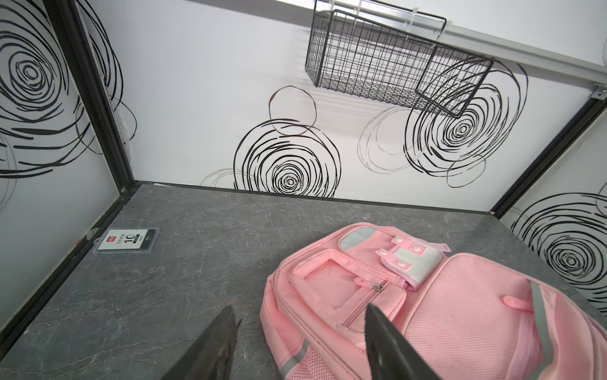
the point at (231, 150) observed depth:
57.7cm
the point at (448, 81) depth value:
52.3cm
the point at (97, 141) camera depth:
47.8cm
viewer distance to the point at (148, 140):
54.1cm
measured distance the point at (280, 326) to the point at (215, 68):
49.4cm
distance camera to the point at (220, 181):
61.6cm
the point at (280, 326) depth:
30.5cm
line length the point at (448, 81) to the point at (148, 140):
76.4cm
